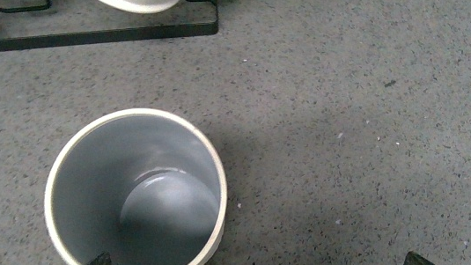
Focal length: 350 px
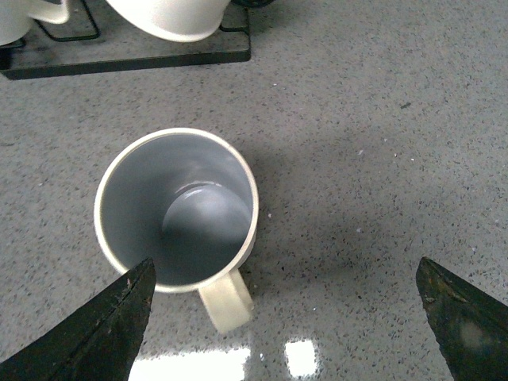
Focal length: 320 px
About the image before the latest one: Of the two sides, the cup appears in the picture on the left.
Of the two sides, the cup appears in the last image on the left.
